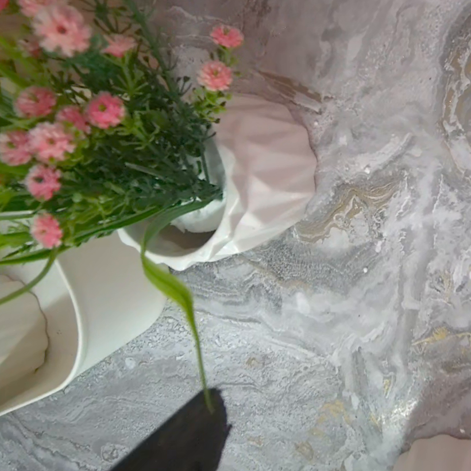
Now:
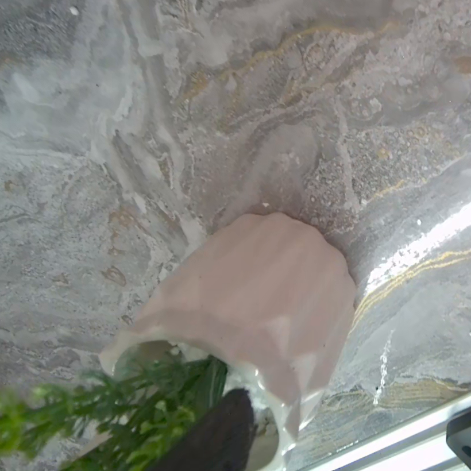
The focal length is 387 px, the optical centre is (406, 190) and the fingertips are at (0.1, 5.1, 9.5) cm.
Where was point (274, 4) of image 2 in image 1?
out of view
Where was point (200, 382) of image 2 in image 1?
out of view
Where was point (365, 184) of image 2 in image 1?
out of view
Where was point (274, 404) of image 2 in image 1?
out of view
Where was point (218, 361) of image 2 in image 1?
out of view
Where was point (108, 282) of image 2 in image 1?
[297, 453]
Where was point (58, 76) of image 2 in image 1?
[332, 302]
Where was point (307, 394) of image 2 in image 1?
out of view
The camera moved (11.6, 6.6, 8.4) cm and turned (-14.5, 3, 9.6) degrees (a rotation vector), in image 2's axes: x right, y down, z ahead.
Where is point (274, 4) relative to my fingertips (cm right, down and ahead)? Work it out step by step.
Match in image 1: out of view, so can't triangulate
Depth ~ 16.6 cm
Right of the camera ~ -5.7 cm
Down from the camera ~ -7.4 cm
From the fingertips = (right, down, depth) - fingertips = (-5.7, -7.4, 16.6) - (0.1, 5.1, 9.5) = (-5.8, -12.5, 7.1) cm
Between the fingers? no
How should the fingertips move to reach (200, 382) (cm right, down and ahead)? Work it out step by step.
Match in image 1: out of view, so can't triangulate
Depth ~ 14.8 cm
Right of the camera ~ -7.9 cm
Down from the camera ~ 6.9 cm
From the fingertips = (right, down, depth) - fingertips = (-7.9, 6.9, 14.8) - (0.1, 5.1, 9.5) = (-8.0, 1.8, 5.3) cm
Between the fingers? no
